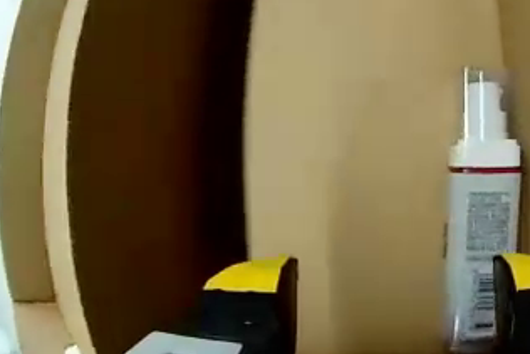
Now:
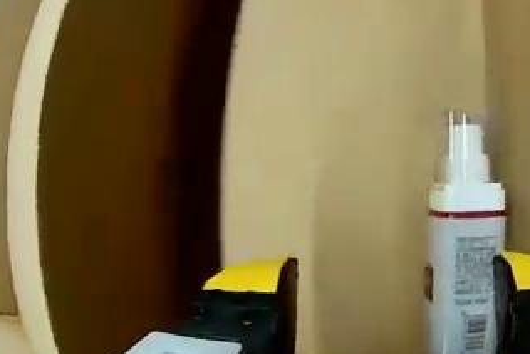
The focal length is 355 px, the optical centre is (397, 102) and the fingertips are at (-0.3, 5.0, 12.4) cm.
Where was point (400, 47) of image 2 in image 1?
[413, 13]
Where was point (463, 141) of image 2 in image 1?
[480, 98]
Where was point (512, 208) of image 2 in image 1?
[526, 165]
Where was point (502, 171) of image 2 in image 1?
[516, 128]
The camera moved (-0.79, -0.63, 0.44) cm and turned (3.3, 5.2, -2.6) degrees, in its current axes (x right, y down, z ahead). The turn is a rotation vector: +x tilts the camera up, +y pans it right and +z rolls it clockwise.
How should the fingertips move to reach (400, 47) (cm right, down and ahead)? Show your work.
Match in image 1: (413, 13)
Lens distortion: small
Without the rotation = (413, 13) rotated by (-3.3, -5.2, 2.6) degrees = (384, 35)
Shift in x = 384 − 400 = -16 px
Pixels from centre = 384 − 397 = -13 px
Depth = (focal length × move right − pixels from centre × move ahead) ÷ shift = (355 × (-0.79) − (-13) × 0.44) ÷ (-16) = (-280.45 − (-5.72)) ÷ (-16) = -274.73 ÷ (-16) = 17.2 cm
Right of the camera = (x − centre x) × depth ÷ focal length = (400 − 397) × 17.2 ÷ 355 = 0.1 cm
Down from the camera = (y − centre y) × depth ÷ focal length = (47 − 102) × 17.2 ÷ 355 = -2.7 cm
From the fingertips = (right, down, depth) − fingertips = (0.1, -2.7, 17.2) − (-0.3, 5.0, 12.4) = (0.4, -7.7, 4.8) cm
Between the fingers? no
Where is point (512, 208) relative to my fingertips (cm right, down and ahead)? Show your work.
Match in image 1: (526, 165)
Lens distortion: large, but it has little effect on this depth
Without the rotation = (526, 165) rotated by (-3.3, -5.2, 2.6) degrees = (489, 189)
Shift in x = 489 − 512 = -23 px
Pixels from centre = 489 − 397 = 92 px
Depth = (focal length × move right − pixels from centre × move ahead) ÷ shift = (355 × (-0.79) − 92 × 0.44) ÷ (-23) = (-280.45 − 40.48) ÷ (-23) = -320.93 ÷ (-23) = 14.0 cm
Right of the camera ≈ 4.8 cm
Down from the camera ≈ 4.5 cm
From the fingertips = (right, down, depth) − fingertips = (4.8, 4.5, 14.0) − (-0.3, 5.0, 12.4) = (5.1, -0.5, 1.6) cm
Between the fingers? no
